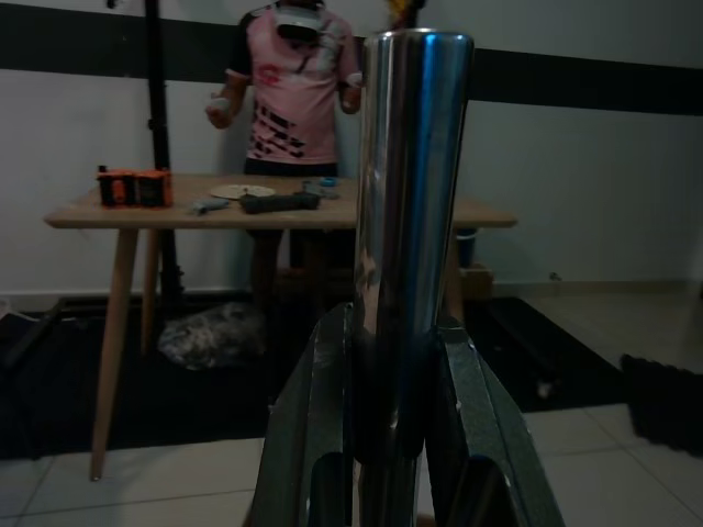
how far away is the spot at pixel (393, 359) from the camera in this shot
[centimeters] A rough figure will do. 8 cm
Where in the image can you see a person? (290, 100)
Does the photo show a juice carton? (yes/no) No
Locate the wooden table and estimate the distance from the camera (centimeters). (275, 221), 94 cm
